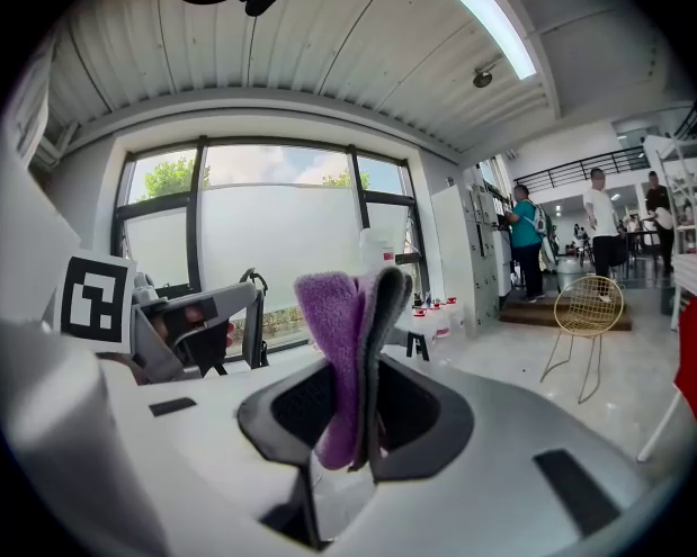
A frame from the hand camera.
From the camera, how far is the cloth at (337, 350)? Approx. 0.09 metres
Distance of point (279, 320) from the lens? Approx. 1.57 metres
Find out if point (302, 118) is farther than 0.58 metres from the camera Yes
